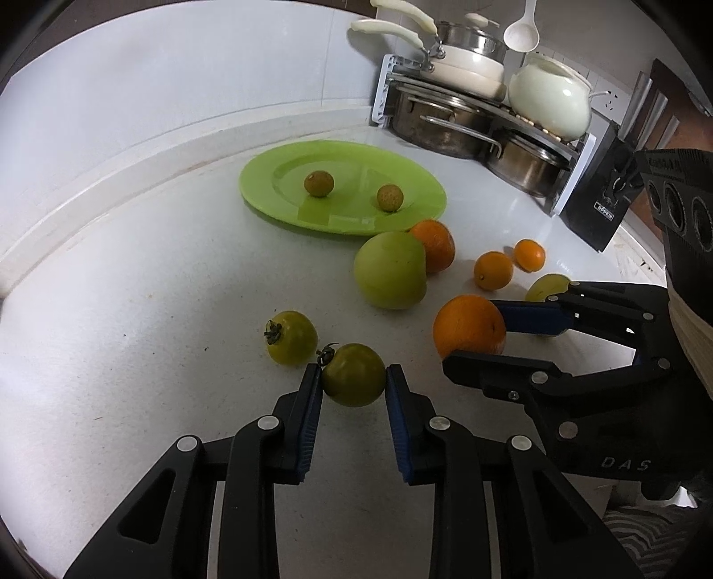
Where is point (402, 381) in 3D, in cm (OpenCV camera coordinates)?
(1.9, 3.1, 10.4)

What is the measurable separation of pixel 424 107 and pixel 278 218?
368mm

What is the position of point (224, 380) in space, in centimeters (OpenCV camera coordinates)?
(-7.2, 4.4, 13.7)

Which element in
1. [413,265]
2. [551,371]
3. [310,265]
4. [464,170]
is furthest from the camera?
[464,170]

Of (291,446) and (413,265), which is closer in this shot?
(291,446)

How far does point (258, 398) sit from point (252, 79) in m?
0.40

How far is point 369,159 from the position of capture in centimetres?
32.5

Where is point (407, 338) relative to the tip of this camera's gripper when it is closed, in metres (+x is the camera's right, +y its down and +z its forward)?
(0.034, -0.011, 0.041)

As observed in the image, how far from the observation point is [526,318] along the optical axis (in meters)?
0.13

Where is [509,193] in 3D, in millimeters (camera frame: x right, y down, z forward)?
(260, -182, 379)

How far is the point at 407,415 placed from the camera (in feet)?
0.28

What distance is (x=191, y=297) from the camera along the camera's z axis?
16.8 cm

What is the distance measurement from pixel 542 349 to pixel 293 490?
0.20 meters

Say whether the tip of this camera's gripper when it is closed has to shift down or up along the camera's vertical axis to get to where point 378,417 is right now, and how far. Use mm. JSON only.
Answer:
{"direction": "down", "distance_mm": 27}

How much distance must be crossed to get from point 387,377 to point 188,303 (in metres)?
0.14

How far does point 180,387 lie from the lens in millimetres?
128

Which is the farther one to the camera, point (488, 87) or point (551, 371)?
point (488, 87)

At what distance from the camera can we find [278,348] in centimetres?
13.4

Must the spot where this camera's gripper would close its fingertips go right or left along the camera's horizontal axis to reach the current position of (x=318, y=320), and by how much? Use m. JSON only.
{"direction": "left", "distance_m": 0.022}

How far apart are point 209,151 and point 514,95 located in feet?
1.56

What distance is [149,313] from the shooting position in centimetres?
15.3

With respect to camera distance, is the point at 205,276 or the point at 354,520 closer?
the point at 354,520

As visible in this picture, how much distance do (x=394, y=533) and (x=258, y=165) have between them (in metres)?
0.34

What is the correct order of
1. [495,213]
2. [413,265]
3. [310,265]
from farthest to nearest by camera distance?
[495,213]
[310,265]
[413,265]

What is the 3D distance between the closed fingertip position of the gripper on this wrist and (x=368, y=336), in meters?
0.04

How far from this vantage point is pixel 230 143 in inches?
12.17

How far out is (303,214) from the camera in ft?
0.72
